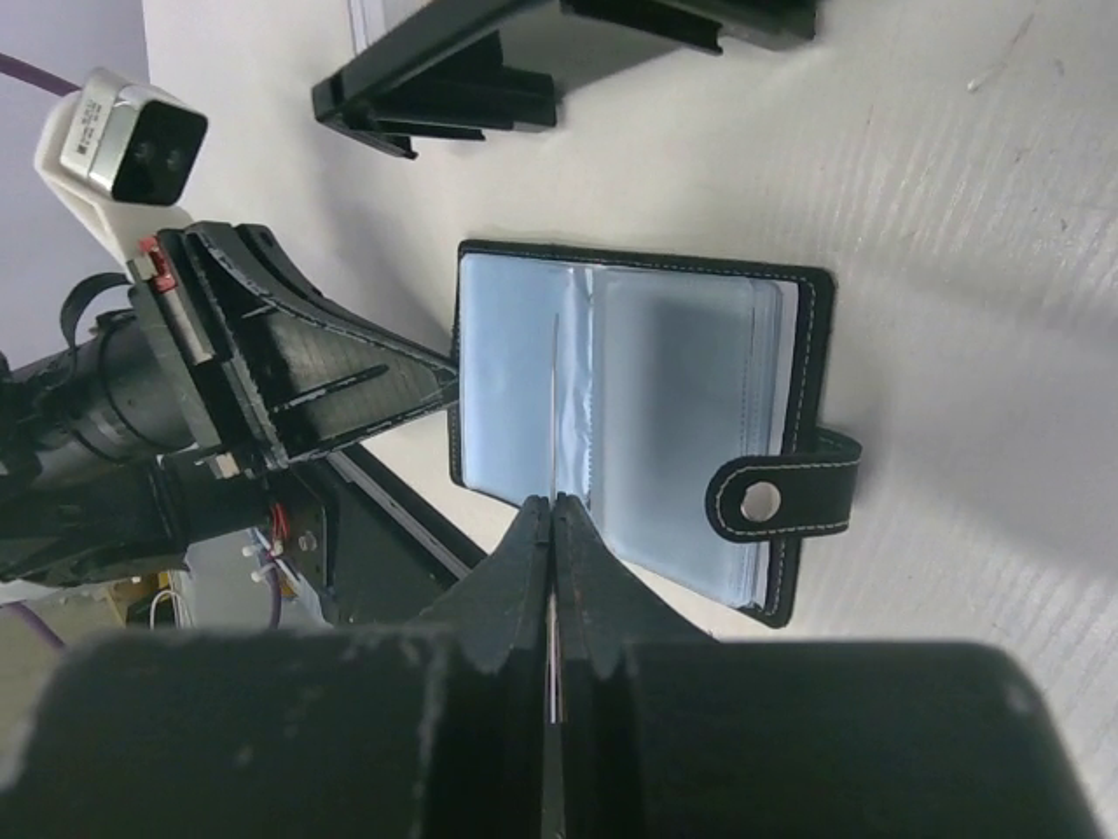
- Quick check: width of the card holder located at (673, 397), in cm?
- About 10.2 cm.
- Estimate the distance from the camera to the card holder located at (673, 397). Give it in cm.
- About 21.2 cm.
